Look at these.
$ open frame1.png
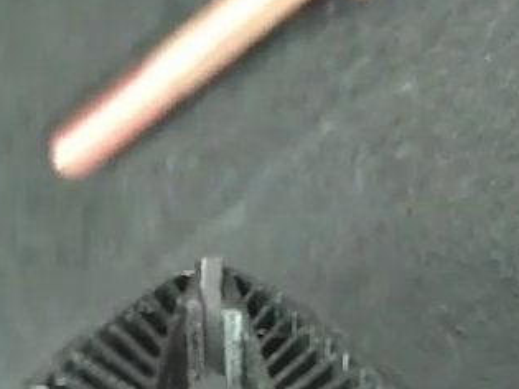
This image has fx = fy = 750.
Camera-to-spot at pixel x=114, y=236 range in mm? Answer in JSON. {"estimate_mm": 143}
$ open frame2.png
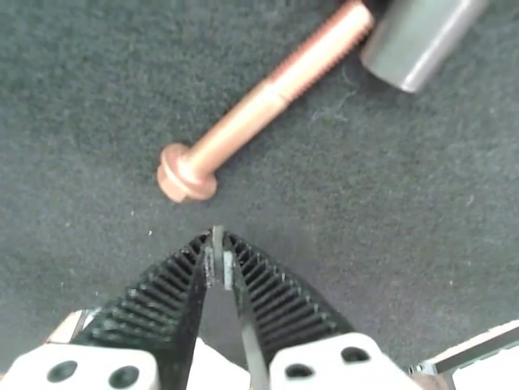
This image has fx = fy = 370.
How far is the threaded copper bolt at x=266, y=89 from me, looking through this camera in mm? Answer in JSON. {"estimate_mm": 101}
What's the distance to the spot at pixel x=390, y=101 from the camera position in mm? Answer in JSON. {"estimate_mm": 105}
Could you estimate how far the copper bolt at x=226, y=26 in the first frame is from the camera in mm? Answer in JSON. {"estimate_mm": 112}
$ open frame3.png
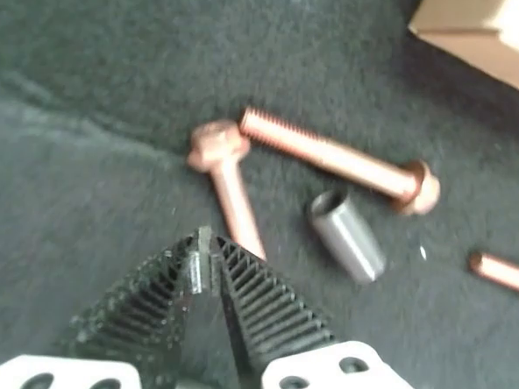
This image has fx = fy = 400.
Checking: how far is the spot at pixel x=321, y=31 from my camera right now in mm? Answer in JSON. {"estimate_mm": 119}
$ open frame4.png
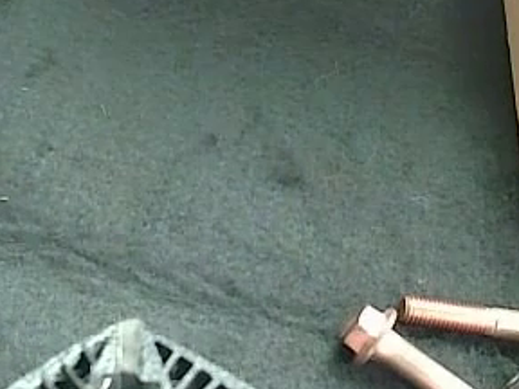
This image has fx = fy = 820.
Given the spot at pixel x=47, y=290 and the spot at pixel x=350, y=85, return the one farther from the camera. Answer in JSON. {"estimate": "spot at pixel x=350, y=85"}
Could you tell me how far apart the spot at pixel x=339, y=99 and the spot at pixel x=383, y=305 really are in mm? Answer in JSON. {"estimate_mm": 82}
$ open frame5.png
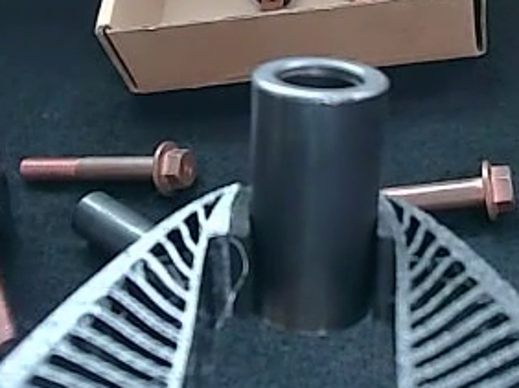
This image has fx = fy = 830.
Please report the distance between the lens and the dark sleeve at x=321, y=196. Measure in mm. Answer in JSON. {"estimate_mm": 120}
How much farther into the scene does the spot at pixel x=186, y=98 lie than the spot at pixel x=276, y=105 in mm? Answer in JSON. {"estimate_mm": 245}
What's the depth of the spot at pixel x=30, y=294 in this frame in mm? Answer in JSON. {"estimate_mm": 327}
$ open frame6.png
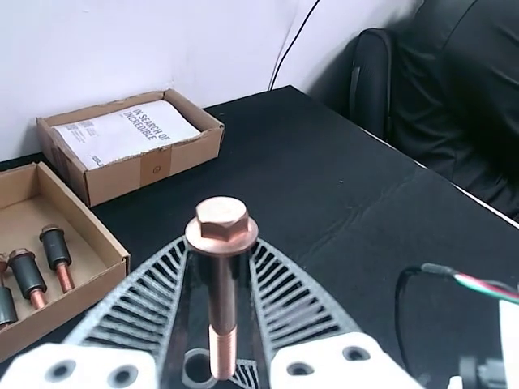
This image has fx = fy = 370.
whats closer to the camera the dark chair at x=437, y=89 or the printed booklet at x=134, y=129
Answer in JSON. {"estimate": "printed booklet"}
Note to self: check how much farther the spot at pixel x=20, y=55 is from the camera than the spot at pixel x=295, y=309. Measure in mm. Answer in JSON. {"estimate_mm": 275}
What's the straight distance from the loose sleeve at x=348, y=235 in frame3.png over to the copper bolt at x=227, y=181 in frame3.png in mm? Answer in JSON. {"estimate_mm": 43}
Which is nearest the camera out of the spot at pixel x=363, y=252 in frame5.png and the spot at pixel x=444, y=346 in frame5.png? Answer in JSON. {"estimate": "spot at pixel x=444, y=346 in frame5.png"}
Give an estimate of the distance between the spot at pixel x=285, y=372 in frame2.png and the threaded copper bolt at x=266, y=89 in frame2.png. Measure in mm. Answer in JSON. {"estimate_mm": 70}
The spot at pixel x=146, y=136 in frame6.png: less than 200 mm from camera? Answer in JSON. {"estimate": false}
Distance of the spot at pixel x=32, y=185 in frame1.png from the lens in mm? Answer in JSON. {"estimate_mm": 138}
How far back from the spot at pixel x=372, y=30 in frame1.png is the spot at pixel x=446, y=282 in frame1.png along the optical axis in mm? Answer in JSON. {"estimate_mm": 27}
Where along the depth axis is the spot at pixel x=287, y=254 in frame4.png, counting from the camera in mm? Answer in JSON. {"estimate_mm": 258}
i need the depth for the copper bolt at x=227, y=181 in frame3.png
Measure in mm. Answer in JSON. {"estimate_mm": 122}
